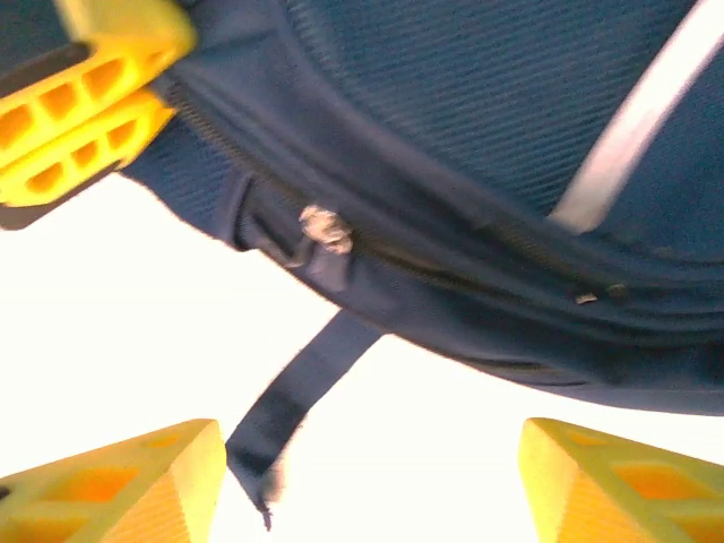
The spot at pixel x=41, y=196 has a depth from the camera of 0.115 m.
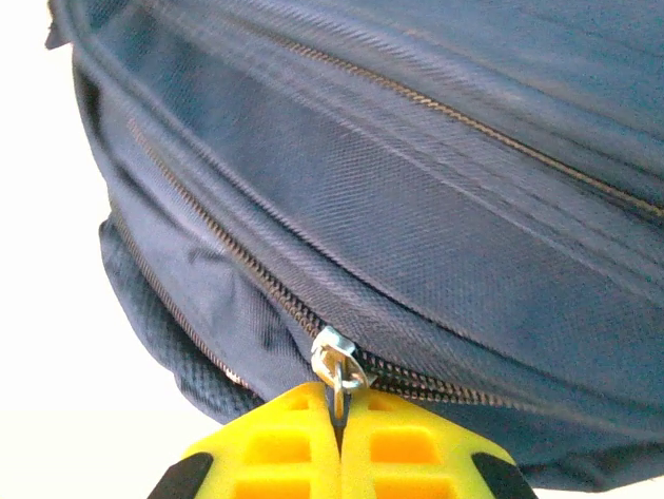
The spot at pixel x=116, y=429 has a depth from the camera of 0.225 m.
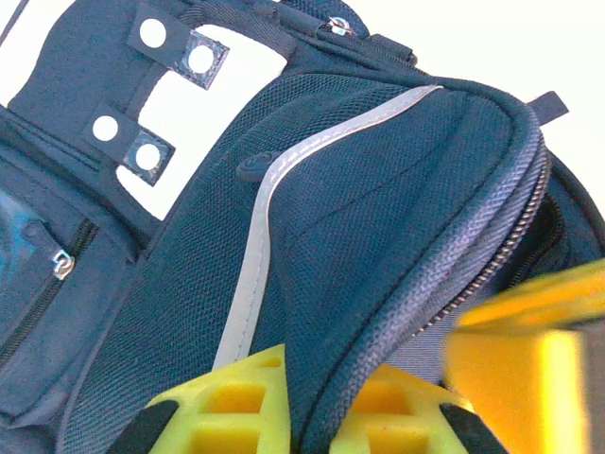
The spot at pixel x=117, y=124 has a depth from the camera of 0.205 m.
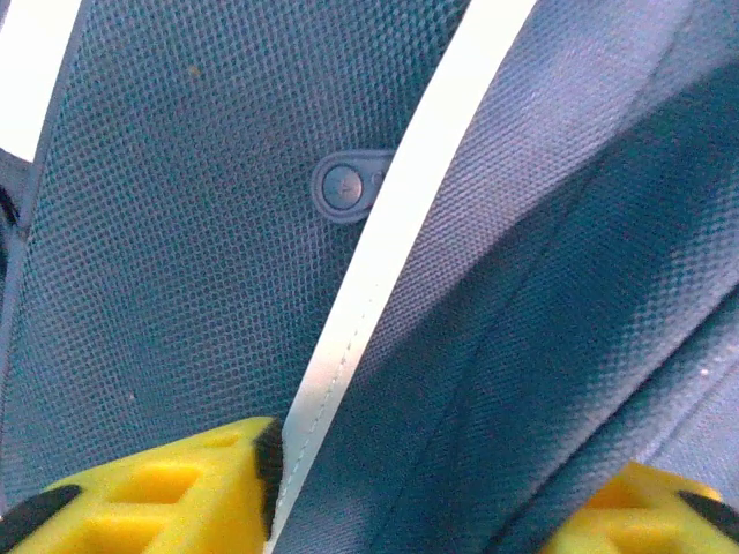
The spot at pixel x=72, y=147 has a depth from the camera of 0.095 m.
